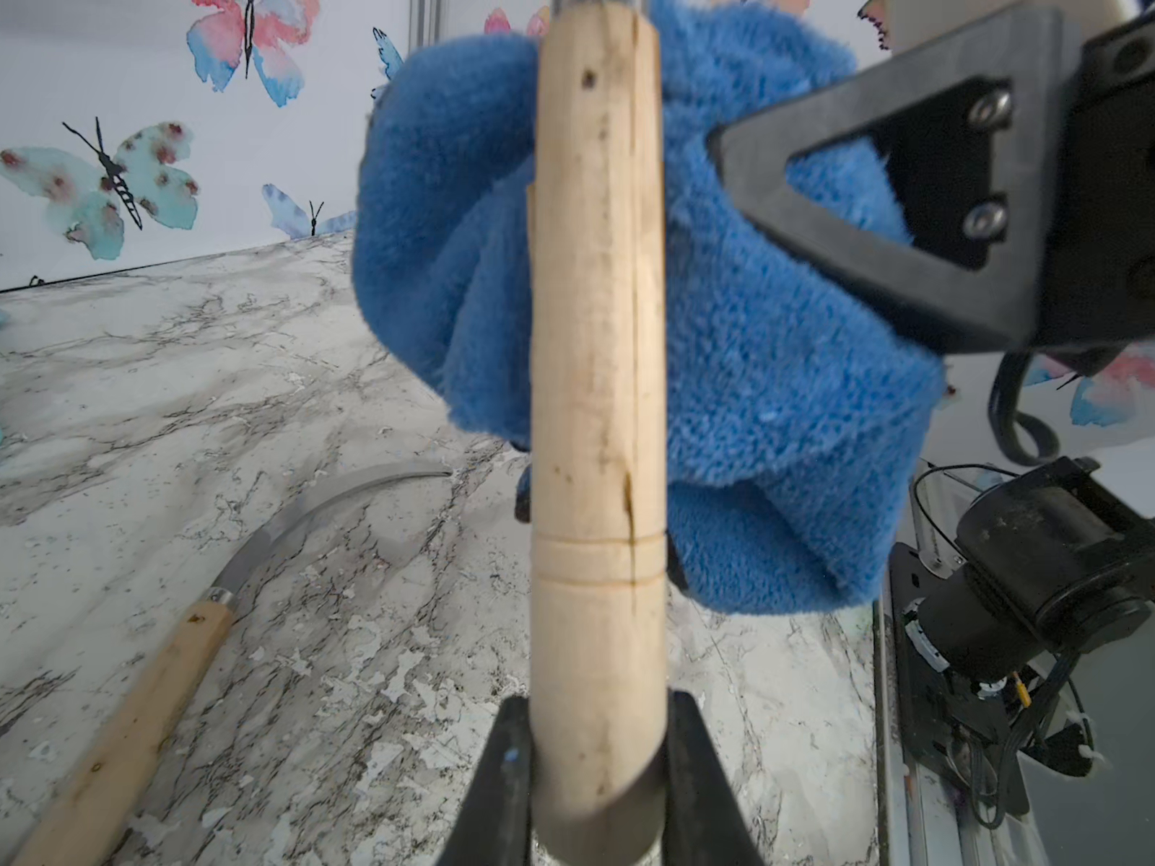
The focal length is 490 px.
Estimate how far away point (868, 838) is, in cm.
25.8
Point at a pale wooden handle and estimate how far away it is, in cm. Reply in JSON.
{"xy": [79, 831], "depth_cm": 16.9}
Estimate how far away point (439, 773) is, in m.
0.227
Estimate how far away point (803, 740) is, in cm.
28.8
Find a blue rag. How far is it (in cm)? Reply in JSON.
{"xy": [800, 392], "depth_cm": 8.9}
